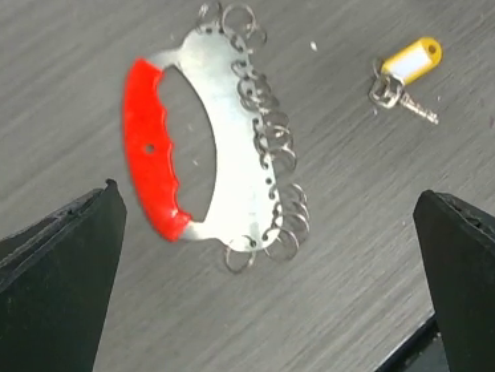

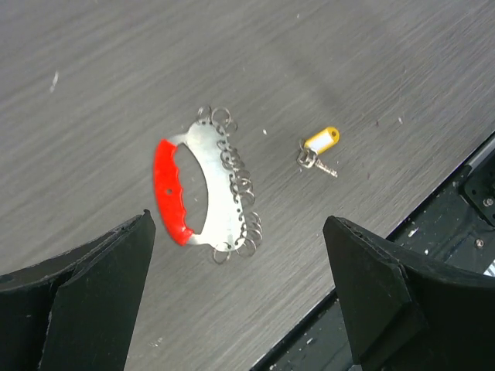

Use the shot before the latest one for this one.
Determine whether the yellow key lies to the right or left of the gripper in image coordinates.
right
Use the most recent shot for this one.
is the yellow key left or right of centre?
right
